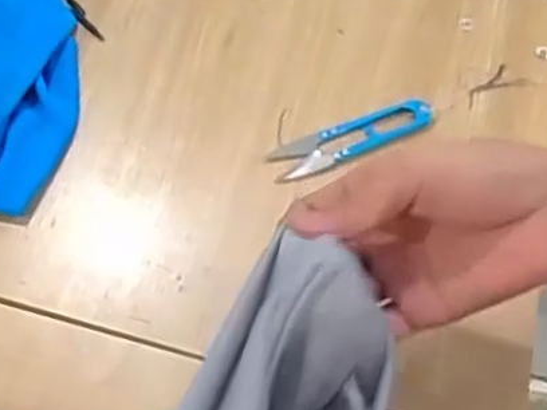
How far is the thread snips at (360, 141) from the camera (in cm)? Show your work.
Opposite edges: (270, 163), (427, 102)
Real span ≈ 11.9 cm
Span in pixels = √((427 − 270)² + (163 − 102)²) = 168 px
Focal length ≈ 820 px
Depth = focal length × real span ÷ span in pixels = 820 × 11.9 ÷ 168 = 58.1 cm
